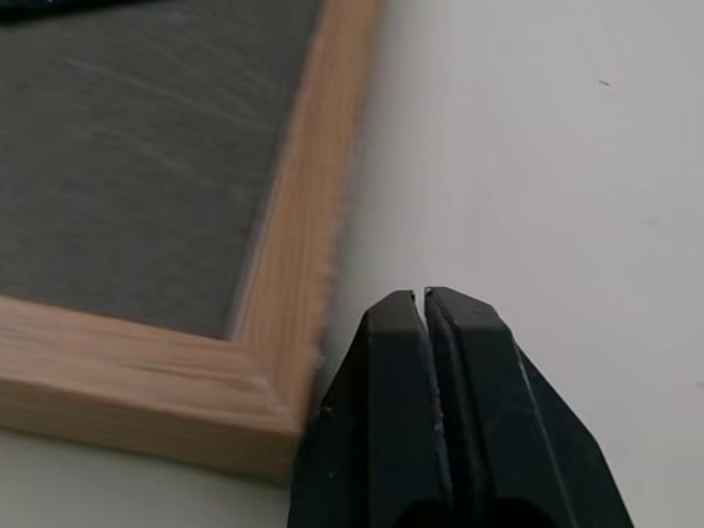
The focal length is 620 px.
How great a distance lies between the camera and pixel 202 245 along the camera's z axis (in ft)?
0.29

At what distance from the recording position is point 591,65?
149mm

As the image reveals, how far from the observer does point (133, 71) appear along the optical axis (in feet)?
0.34

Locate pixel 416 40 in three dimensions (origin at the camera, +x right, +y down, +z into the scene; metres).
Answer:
(0.015, -0.052, 0.143)

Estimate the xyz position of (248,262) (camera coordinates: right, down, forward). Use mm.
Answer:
(-14, 0, 86)

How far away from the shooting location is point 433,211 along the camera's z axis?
0.12 meters

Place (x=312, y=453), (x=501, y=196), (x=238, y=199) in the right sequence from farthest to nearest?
(x=501, y=196) > (x=238, y=199) > (x=312, y=453)

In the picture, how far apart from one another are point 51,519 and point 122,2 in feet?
0.28

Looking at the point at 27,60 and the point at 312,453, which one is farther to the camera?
the point at 27,60

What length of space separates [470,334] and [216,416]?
0.106 ft

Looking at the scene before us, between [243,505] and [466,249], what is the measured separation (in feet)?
0.20

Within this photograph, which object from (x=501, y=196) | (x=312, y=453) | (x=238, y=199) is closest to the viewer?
(x=312, y=453)

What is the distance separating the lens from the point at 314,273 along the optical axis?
3.37 inches

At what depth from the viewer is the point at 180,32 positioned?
0.11m

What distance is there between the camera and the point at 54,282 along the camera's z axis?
0.263ft

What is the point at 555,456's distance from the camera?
2.46 inches

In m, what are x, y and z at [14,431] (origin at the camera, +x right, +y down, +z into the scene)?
(-0.048, 0.024, 0.088)

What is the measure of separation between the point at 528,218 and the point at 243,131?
2.28 inches

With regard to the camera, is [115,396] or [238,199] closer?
[115,396]

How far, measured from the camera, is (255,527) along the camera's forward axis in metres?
0.09

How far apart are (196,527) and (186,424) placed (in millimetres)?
19

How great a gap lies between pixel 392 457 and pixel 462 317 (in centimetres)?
2.7

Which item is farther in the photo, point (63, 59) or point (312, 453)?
point (63, 59)
